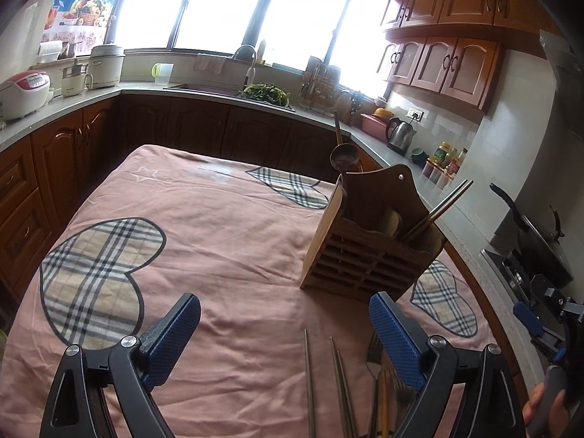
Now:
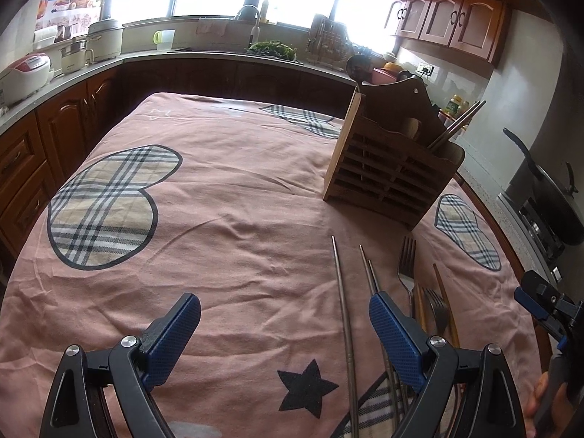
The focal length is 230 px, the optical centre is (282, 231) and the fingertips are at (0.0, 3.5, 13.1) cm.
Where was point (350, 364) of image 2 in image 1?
out of view
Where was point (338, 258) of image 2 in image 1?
[308, 351]
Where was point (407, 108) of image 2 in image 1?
[390, 195]
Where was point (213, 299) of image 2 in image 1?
[195, 391]
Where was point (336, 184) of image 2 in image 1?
[312, 275]
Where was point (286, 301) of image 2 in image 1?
[258, 393]
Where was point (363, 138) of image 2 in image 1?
[341, 238]
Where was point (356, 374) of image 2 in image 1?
out of view
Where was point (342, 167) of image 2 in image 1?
[318, 263]
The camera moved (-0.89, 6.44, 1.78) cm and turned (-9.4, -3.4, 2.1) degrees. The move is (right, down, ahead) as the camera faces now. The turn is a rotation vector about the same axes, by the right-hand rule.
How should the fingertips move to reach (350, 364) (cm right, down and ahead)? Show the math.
Match in image 1: out of view, so can't triangulate
Depth ≈ 14.9 cm
Right of the camera ≈ 5.2 cm
Down from the camera ≈ 10.2 cm
From the fingertips = (right, down, depth) - fingertips = (5.2, 10.2, 14.9) - (0.0, 3.5, 13.1) = (5.2, 6.7, 1.8) cm
Between the fingers? no
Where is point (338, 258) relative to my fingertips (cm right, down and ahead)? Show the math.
Match in image 1: (308, 351)
Lens distortion: too large to triangulate
Depth ≈ 22.0 cm
Right of the camera ≈ 5.5 cm
Down from the camera ≈ 2.7 cm
From the fingertips = (right, down, depth) - fingertips = (5.5, 2.7, 22.0) - (0.0, 3.5, 13.1) = (5.5, -0.8, 8.9) cm
Between the fingers? no
